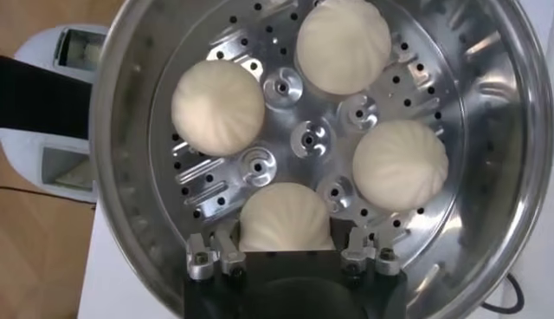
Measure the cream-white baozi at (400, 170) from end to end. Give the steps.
Physical span ≈ 7.3 cm
Endpoints: (400, 120), (400, 211)
Apparent span = 211 − 120 = 91 px
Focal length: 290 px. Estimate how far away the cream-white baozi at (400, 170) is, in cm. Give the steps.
Distance from the camera = focal length × physical span / apparent span = 290 × 7.3 / 91 = 23.3 cm
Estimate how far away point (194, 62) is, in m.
0.253
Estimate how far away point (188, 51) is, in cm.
25.2
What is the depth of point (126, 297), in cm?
40.3
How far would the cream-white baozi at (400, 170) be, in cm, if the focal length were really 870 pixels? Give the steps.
Distance from the camera = focal length × physical span / apparent span = 870 × 7.3 / 91 = 69.8 cm
